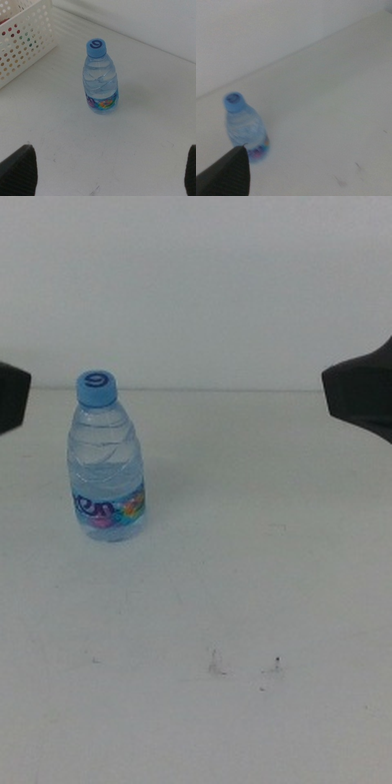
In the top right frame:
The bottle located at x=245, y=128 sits 32.7 cm from the gripper's fingertips.
